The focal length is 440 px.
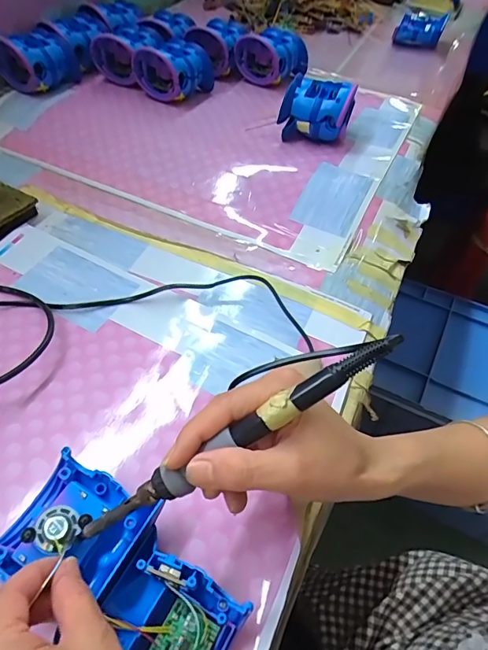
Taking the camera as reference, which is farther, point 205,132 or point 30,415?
point 205,132

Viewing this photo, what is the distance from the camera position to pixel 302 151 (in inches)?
22.26

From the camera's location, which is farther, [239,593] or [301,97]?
[301,97]

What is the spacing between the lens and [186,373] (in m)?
0.377

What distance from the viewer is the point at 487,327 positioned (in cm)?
87.6

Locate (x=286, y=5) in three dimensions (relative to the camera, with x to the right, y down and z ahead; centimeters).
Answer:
(8.0, -59.5, 81.7)

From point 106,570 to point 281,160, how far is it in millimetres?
473

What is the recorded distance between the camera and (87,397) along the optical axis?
36.3 cm

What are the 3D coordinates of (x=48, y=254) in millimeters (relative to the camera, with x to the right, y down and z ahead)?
(-205, -74, 460)

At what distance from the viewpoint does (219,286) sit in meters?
0.430

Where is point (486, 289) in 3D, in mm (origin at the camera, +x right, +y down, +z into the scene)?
(804, -116, 1455)

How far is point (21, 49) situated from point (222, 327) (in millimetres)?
487

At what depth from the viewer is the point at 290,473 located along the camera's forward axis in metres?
0.224

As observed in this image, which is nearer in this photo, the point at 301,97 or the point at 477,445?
the point at 477,445

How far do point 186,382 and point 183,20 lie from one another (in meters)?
0.637

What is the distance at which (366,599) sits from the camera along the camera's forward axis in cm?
45.1

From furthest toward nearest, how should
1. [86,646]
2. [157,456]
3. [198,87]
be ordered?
[198,87]
[157,456]
[86,646]

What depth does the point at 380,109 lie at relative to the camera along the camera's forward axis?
65.2 cm

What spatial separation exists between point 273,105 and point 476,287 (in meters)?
1.120

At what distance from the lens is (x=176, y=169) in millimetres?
553

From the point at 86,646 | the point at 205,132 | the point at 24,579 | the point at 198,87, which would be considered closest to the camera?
the point at 86,646

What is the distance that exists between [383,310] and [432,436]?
0.167 m

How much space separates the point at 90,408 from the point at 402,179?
0.453 metres
